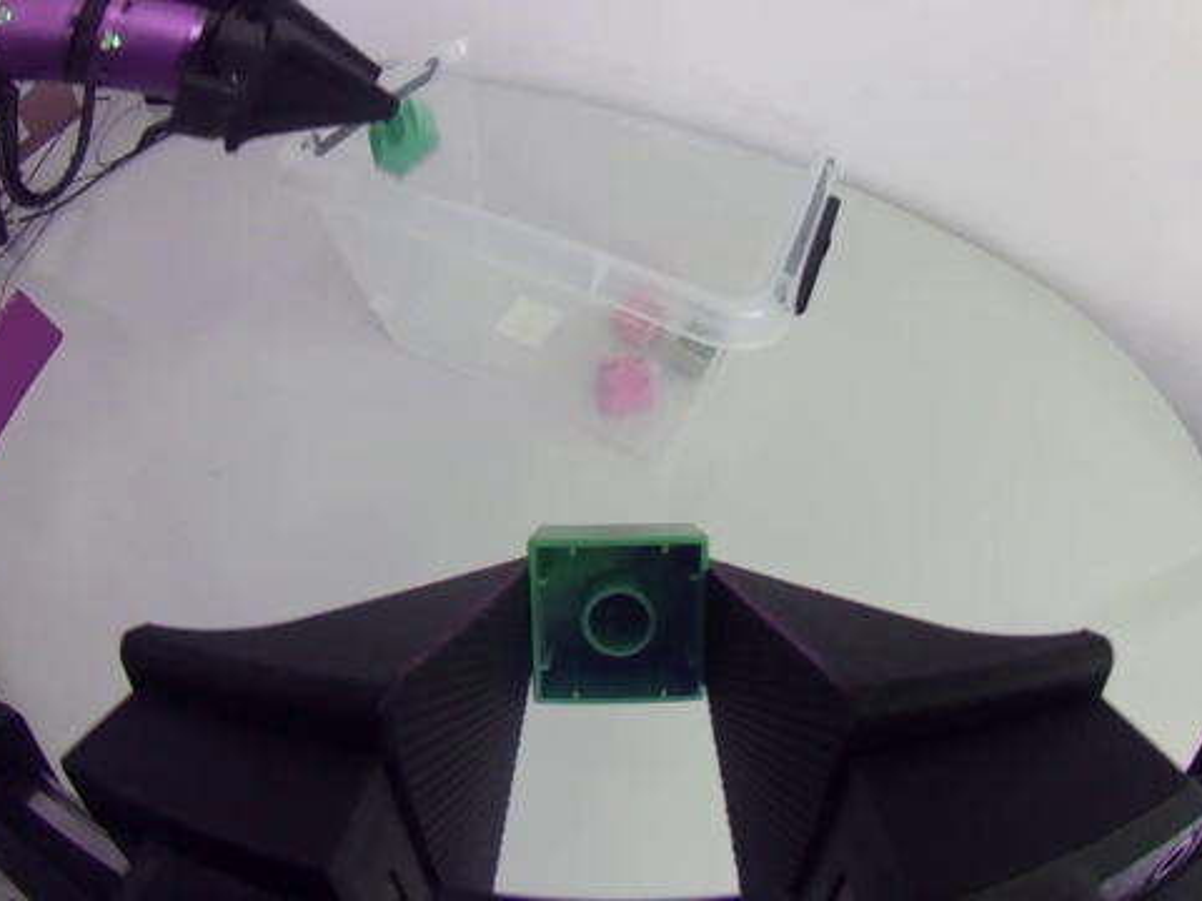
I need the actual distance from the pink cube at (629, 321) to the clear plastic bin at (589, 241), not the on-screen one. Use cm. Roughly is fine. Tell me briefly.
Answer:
About 19 centimeters.
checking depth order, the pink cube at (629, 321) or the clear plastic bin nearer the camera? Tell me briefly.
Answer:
That's the pink cube.
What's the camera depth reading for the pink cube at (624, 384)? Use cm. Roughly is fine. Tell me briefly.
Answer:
It's roughly 32 centimeters from the lens.
